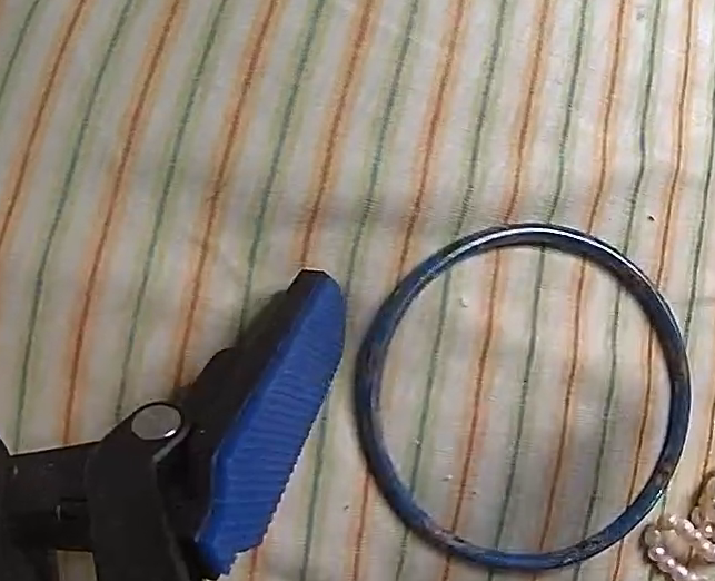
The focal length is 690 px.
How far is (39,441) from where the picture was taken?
11.5cm

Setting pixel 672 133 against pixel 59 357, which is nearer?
pixel 59 357

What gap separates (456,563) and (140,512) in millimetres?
75

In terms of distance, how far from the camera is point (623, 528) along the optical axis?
0.434 feet

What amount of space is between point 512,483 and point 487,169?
0.205ft

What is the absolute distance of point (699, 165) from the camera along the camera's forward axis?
0.454 ft

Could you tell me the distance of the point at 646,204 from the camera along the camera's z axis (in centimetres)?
13.7

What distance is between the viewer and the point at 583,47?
0.135 metres

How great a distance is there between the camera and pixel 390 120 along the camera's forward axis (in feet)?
0.419

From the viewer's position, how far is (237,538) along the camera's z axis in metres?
0.080

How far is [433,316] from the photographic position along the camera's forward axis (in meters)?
0.129

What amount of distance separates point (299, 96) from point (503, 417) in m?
0.072

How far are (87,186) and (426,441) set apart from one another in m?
0.076

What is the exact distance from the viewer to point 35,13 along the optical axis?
0.115 m

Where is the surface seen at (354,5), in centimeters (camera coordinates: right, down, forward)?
(-0.2, -5.5, 12.6)

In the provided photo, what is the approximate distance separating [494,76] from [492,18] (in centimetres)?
1.3

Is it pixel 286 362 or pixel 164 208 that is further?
pixel 164 208

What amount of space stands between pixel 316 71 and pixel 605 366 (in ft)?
0.268

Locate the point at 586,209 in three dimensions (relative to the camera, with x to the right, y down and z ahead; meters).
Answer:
(0.047, -0.016, 0.134)

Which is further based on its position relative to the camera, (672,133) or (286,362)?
(672,133)

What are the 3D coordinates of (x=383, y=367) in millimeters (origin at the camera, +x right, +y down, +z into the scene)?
(4, 14, 127)
